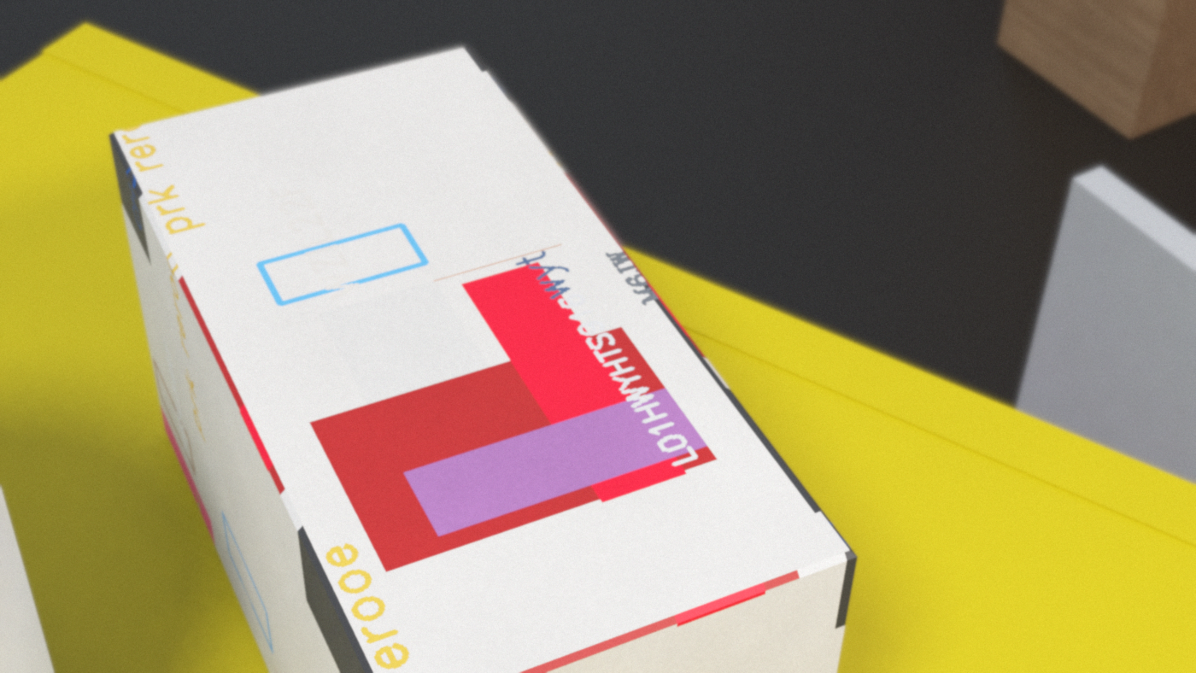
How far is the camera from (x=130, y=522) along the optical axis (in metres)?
0.33

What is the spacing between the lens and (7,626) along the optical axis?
0.774ft

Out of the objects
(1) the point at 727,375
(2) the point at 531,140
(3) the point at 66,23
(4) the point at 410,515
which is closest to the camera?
(4) the point at 410,515

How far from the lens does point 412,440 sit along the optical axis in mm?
246

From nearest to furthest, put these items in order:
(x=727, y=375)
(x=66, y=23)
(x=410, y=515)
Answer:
(x=410, y=515), (x=727, y=375), (x=66, y=23)

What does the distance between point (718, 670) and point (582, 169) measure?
230.1cm

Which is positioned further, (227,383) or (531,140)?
(531,140)

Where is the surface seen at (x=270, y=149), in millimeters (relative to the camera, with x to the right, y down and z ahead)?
(-52, -30, 293)

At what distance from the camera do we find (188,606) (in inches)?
12.29

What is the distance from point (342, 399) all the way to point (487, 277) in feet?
0.10

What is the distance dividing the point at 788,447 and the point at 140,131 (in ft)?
0.43

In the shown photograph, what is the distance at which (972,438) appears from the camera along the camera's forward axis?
34.6 cm

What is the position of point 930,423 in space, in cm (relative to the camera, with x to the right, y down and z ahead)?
(6.3, 1.6, 34.9)

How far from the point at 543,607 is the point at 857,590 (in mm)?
107

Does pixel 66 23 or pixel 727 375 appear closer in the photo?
pixel 727 375

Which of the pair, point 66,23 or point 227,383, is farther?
point 66,23

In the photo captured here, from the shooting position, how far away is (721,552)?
233mm

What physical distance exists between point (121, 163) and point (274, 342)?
0.171 ft

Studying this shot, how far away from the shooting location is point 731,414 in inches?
9.89

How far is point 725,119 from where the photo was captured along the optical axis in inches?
102.94

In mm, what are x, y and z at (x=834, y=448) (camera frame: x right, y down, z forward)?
(44, 21, 344)

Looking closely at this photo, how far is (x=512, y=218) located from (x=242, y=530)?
6.4cm

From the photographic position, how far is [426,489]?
0.24 metres
